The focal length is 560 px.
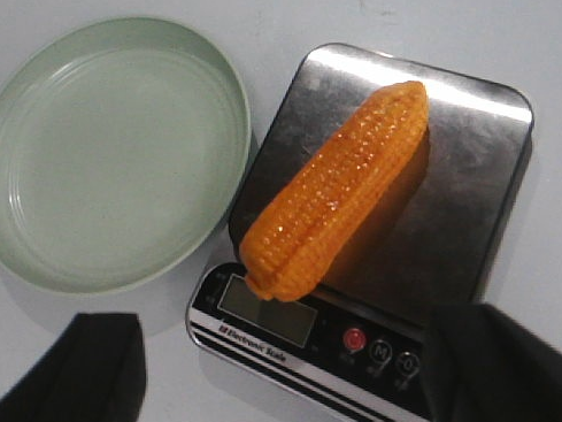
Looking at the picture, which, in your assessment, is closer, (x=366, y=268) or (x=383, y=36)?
(x=366, y=268)

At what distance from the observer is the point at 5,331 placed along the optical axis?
37.1 centimetres

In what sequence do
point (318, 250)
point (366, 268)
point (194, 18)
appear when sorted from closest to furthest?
point (318, 250) → point (366, 268) → point (194, 18)

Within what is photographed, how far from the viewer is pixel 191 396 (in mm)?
334

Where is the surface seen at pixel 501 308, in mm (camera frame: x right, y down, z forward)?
(119, 53, 312)

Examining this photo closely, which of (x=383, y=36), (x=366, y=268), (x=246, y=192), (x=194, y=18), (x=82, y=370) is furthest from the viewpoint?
(x=194, y=18)

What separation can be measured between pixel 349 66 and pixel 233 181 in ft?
0.318

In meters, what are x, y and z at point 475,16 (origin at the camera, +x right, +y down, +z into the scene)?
(0.126, -0.126, 0.369)

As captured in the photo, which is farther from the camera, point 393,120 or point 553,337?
point 553,337

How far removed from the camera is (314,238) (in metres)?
0.270

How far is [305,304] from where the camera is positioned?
1.026 feet

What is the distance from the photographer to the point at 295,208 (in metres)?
0.274

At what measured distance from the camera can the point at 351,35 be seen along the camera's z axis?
384 mm

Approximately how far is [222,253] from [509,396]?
25.0 cm

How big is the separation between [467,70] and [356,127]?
11.9 cm

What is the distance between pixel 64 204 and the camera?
1.250ft

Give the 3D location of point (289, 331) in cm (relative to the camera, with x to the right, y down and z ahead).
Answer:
(0.4, 6.6, 31.0)

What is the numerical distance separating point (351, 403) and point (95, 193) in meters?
0.212

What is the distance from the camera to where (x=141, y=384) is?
11.3cm

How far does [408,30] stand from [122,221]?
8.94 inches

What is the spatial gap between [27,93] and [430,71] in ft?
0.919

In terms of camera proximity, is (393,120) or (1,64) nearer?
(393,120)

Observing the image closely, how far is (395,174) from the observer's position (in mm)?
287
